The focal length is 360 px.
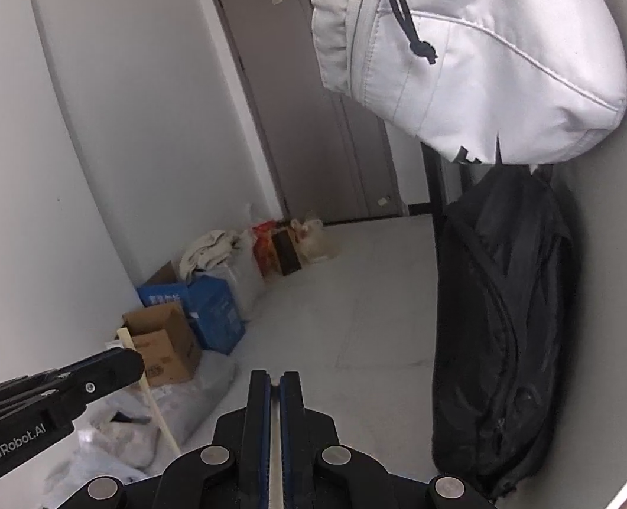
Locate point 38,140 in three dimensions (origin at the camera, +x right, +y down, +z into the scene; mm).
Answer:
(-908, -414, 932)

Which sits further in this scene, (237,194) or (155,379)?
(237,194)

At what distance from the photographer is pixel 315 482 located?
7.0 cm

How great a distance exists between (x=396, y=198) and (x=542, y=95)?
2.284 meters

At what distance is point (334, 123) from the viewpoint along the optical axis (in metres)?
2.277

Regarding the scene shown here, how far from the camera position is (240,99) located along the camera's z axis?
229.5 centimetres

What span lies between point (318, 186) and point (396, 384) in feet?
5.578

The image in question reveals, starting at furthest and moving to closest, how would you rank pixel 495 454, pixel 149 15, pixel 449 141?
pixel 149 15
pixel 495 454
pixel 449 141

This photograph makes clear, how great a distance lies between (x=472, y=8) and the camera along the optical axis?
0.166 metres

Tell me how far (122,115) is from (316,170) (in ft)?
4.604

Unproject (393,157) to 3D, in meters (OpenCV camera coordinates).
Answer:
(0.526, -0.628, 2.275)

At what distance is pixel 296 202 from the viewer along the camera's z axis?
262.9 centimetres

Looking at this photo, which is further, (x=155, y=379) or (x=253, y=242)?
(x=253, y=242)

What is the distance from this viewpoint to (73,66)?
1.077 meters

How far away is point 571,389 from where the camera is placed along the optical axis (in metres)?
0.304

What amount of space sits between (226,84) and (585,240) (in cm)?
239.8

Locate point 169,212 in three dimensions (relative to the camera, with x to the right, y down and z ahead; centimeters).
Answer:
(-66.8, -20.4, 160.5)

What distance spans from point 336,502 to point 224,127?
2.335 m

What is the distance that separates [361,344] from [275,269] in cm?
84.8

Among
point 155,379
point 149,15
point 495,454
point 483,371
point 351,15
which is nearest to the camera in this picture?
point 351,15

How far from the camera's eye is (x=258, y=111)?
2369mm

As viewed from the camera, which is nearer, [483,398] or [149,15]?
[483,398]

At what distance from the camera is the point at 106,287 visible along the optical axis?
1.176 meters
